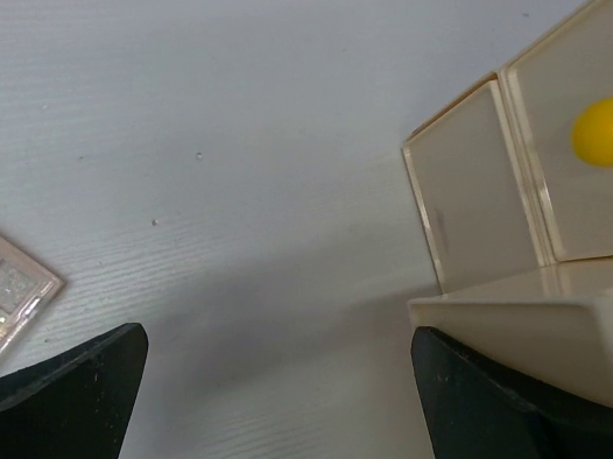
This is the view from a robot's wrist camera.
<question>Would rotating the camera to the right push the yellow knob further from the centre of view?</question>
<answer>no</answer>
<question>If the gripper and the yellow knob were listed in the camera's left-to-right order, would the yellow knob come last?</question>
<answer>yes</answer>
